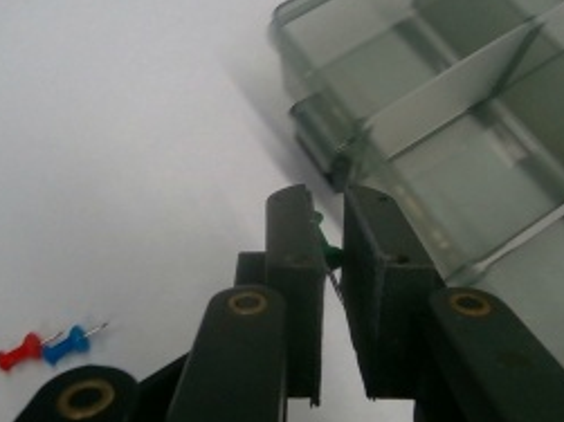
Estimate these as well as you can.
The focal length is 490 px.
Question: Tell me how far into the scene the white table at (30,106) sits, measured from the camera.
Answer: 193 mm

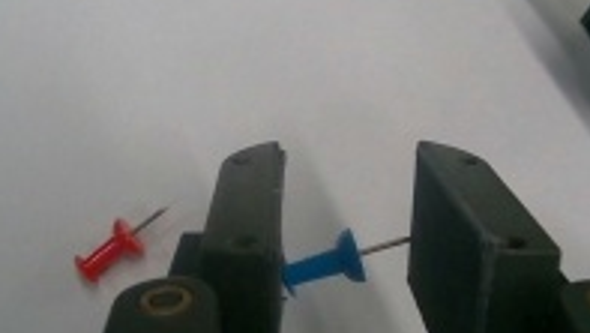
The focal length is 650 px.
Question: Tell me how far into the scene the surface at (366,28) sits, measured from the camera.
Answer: 157 mm

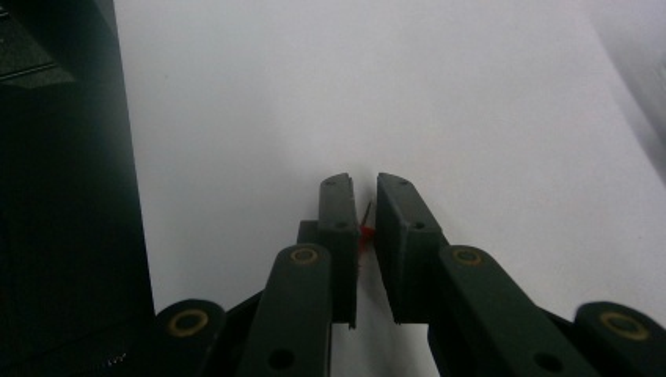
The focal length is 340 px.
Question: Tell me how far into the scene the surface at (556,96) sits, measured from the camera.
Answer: 119 mm

